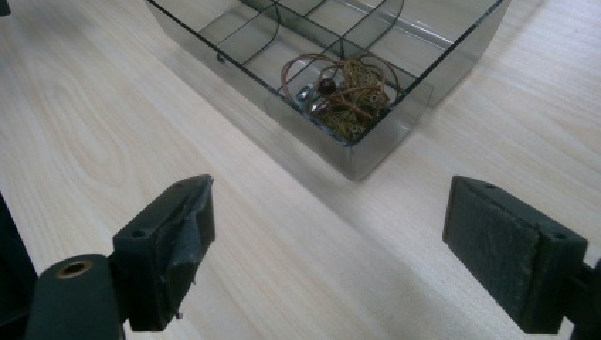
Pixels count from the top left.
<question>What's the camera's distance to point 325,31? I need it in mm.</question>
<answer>191 millimetres</answer>
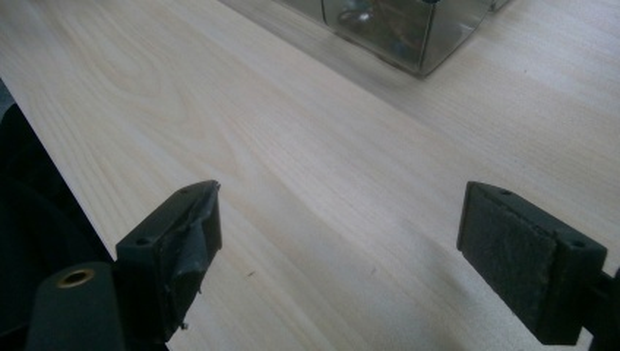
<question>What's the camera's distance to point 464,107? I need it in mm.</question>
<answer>147 millimetres</answer>
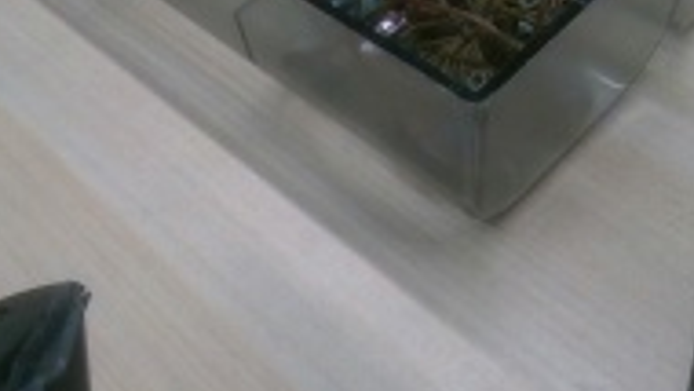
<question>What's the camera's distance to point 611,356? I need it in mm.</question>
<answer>141 millimetres</answer>
